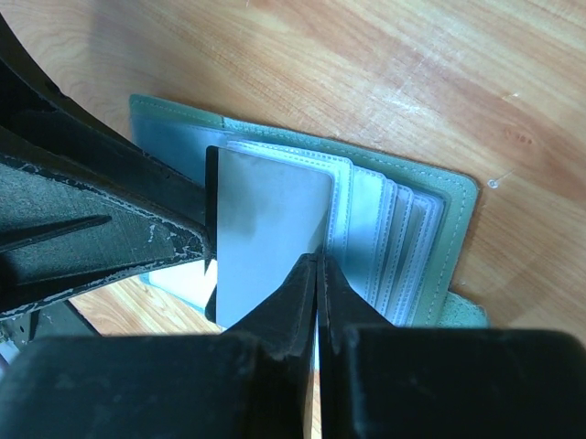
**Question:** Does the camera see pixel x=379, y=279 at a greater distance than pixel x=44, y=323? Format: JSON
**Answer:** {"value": false}

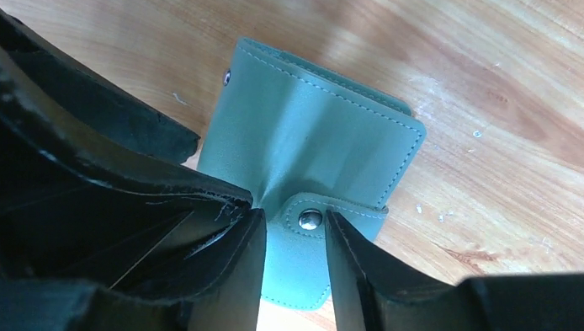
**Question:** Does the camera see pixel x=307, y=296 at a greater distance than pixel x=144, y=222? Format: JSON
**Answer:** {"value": true}

